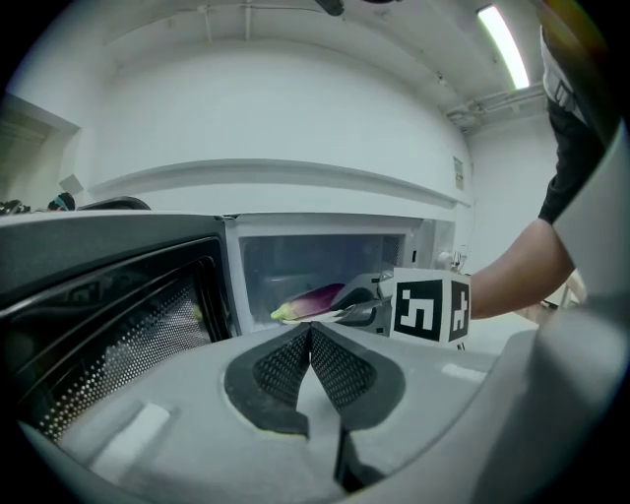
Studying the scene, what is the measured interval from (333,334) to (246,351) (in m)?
0.049

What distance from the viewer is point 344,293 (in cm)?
23.8

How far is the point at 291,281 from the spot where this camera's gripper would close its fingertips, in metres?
0.374

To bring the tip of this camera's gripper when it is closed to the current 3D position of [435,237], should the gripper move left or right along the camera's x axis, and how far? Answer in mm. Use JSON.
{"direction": "right", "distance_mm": 221}

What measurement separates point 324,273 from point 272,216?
358 mm

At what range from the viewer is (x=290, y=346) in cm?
7.5

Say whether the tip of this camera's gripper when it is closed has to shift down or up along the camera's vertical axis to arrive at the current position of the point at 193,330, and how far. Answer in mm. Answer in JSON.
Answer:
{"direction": "down", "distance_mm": 24}

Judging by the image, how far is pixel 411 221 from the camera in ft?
0.803

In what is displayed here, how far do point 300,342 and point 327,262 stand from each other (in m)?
0.427

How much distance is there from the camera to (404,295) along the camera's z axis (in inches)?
5.29

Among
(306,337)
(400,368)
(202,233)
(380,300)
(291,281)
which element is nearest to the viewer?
(400,368)

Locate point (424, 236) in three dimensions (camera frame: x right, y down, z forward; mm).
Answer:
(217, -24, 246)

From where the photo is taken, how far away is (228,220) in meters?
0.178

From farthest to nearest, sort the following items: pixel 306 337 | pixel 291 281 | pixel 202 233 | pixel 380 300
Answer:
pixel 291 281 → pixel 380 300 → pixel 202 233 → pixel 306 337

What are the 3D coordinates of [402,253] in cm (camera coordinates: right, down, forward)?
(17.4, 0.8, 26.0)

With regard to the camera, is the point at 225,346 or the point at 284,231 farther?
the point at 284,231

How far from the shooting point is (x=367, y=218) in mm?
222

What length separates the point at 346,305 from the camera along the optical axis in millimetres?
233

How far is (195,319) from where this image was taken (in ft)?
0.378

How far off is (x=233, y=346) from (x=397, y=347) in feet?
0.266

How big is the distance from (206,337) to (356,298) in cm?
21.0

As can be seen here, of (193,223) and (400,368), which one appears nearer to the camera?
(400,368)

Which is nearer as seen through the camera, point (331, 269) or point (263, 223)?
point (263, 223)

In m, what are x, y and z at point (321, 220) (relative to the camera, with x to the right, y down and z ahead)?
(0.014, -0.040, 0.208)

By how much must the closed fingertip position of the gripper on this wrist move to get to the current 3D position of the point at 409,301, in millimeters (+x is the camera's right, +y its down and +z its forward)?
(90, 0, 20)

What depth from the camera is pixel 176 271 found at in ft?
0.279

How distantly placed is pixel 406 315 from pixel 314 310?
0.173 m
